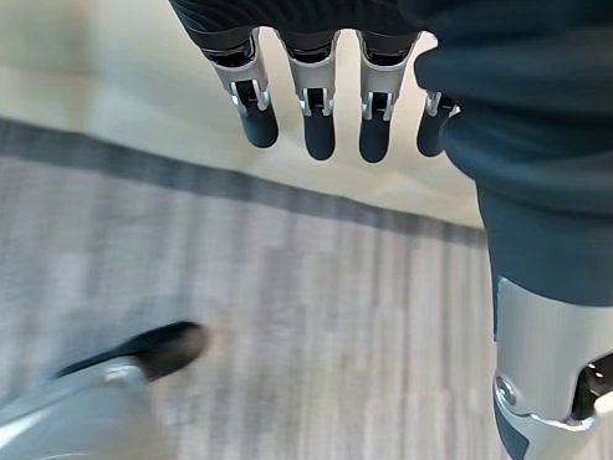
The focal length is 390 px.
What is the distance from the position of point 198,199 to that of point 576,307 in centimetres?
65.0

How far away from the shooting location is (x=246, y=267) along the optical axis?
692mm

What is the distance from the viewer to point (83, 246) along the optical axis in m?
0.581

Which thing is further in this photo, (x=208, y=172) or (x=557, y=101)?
(x=208, y=172)

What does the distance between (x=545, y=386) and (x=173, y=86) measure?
1.181ft

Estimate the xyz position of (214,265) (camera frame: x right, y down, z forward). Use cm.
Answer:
(-15.1, 5.8, 66.7)

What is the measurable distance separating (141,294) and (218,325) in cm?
12.7

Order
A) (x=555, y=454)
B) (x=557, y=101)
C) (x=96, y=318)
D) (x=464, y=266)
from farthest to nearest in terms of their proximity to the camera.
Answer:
(x=464, y=266) → (x=96, y=318) → (x=555, y=454) → (x=557, y=101)

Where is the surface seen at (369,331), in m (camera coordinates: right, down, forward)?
(0.135, 0.215, 0.820)

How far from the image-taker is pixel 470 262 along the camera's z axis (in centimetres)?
104.1

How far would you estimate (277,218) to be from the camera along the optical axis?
734 millimetres

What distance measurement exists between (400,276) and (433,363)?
0.232 meters

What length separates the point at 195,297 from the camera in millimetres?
646

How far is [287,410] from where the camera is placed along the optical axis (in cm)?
70.3

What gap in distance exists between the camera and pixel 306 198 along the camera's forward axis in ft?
2.523

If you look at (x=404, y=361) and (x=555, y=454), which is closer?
(x=555, y=454)

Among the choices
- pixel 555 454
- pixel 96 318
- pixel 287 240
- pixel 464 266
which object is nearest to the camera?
pixel 555 454

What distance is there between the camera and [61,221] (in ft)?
1.878

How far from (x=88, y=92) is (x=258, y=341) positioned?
0.459 metres

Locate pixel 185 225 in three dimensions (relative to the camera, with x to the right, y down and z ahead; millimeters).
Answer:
(-192, -8, 651)

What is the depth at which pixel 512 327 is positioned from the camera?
6.8cm

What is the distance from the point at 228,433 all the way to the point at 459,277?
2.212ft
